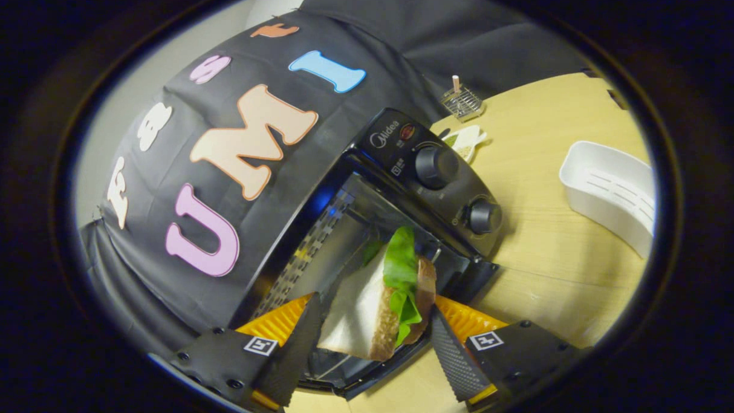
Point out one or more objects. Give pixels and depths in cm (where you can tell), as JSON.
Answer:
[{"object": "boxy black toaster oven", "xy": [402, 190], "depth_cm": 13.9}, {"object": "small wire rack", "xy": [461, 103]}, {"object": "pale wooden table", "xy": [542, 257]}, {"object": "white ribbed plastic tray", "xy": [611, 193]}]

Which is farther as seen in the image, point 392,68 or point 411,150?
point 392,68

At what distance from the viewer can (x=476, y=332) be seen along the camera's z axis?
69mm

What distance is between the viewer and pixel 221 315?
1.572ft

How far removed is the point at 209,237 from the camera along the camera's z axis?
48.6 centimetres

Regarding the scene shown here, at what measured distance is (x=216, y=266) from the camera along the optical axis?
0.49m

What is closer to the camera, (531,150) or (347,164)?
(347,164)

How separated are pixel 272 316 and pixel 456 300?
0.16 metres

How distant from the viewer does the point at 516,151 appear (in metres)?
0.25

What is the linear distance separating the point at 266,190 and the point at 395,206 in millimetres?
506

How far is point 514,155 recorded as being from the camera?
0.814ft

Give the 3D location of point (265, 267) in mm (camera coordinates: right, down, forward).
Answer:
(-71, 47, 118)

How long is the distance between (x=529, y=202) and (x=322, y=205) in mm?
232

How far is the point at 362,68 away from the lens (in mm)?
589

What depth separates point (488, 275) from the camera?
151mm

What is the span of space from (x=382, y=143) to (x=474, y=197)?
0.322ft

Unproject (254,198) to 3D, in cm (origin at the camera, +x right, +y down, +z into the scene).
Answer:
(-33.5, -3.3, 52.7)

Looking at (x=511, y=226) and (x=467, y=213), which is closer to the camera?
(x=467, y=213)
